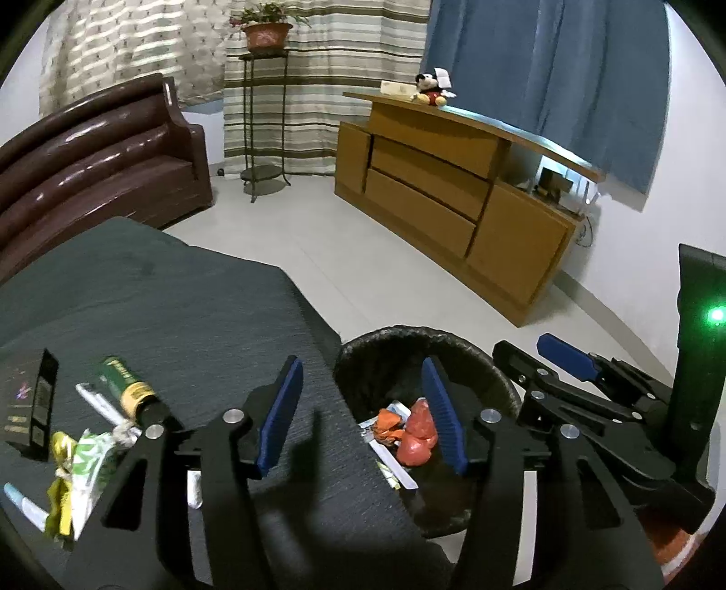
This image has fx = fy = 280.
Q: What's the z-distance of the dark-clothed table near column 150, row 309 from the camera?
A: 17.8 centimetres
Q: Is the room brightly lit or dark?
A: Brightly lit.
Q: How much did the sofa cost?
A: Can't tell from the photo.
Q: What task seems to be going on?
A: Clearing items into a bin.
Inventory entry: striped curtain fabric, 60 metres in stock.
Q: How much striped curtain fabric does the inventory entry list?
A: The entry lists 60 metres of striped curtain fabric.
